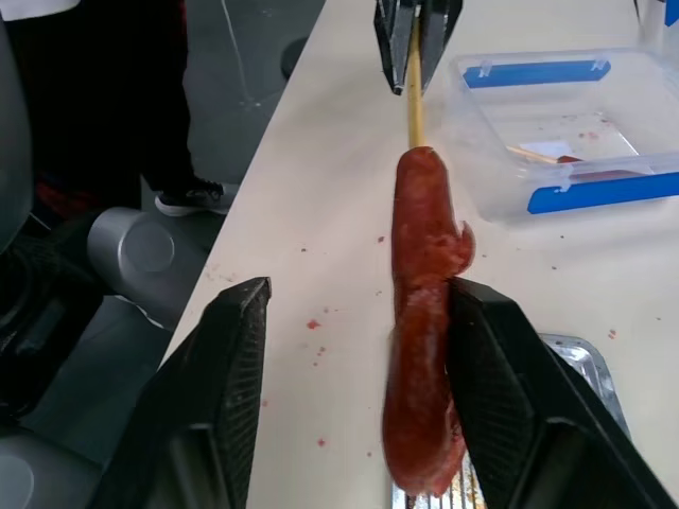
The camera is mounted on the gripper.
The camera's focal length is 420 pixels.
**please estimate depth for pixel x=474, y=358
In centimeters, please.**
about 7.4 cm

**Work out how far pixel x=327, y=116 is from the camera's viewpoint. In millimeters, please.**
about 384 mm

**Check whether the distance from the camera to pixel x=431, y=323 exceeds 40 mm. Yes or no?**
yes

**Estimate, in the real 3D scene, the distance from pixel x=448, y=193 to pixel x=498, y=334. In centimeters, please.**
about 4.9 cm

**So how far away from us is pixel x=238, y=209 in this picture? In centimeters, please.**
about 31.5 cm

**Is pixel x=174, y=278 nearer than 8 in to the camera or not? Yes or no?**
no

